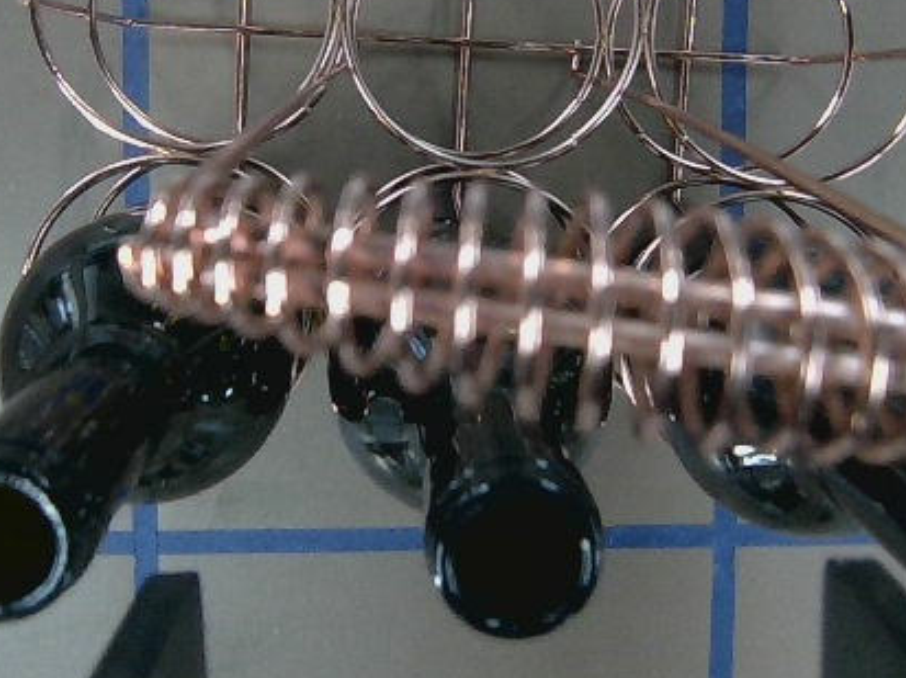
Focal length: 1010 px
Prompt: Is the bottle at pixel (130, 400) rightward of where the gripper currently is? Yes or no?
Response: No.

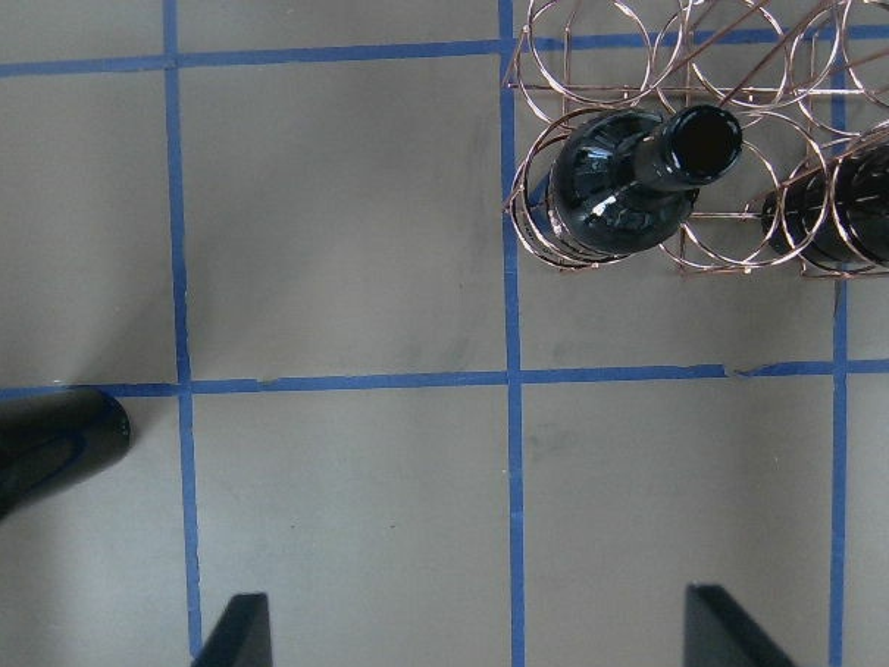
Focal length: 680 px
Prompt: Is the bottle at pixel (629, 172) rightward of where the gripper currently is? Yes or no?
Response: Yes.

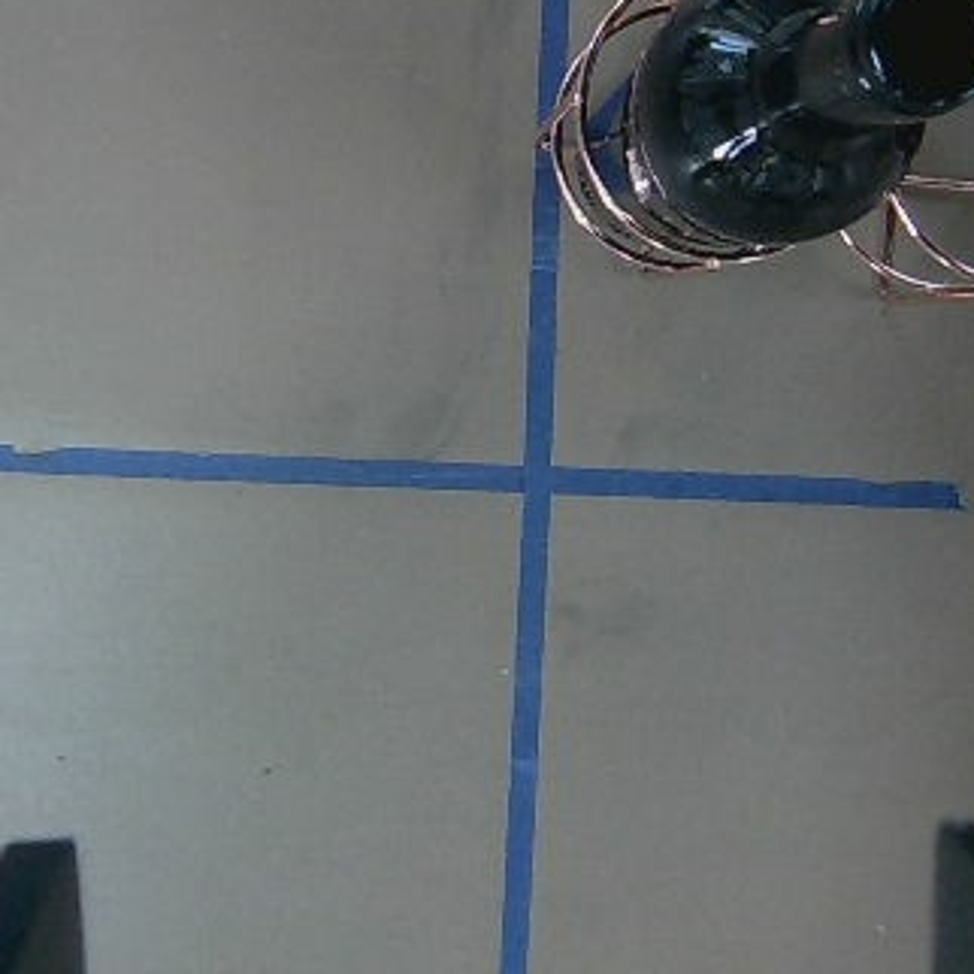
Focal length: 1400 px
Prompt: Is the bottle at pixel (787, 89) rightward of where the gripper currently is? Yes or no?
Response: Yes.

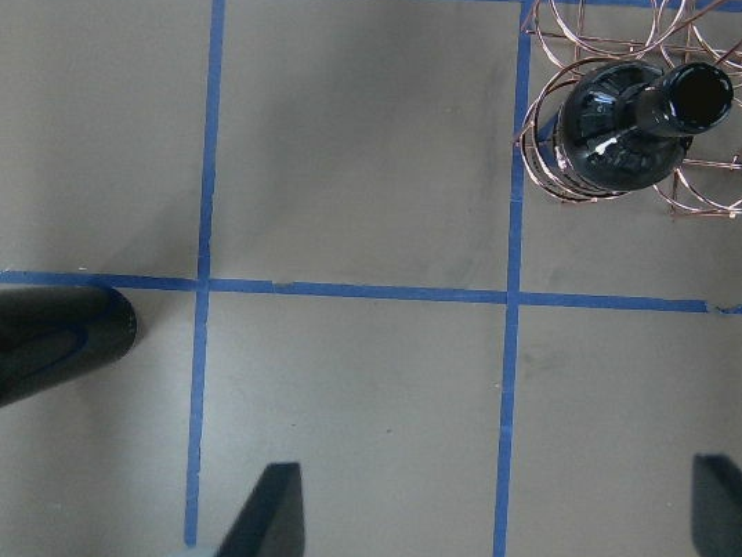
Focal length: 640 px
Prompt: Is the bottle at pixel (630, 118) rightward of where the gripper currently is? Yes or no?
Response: Yes.

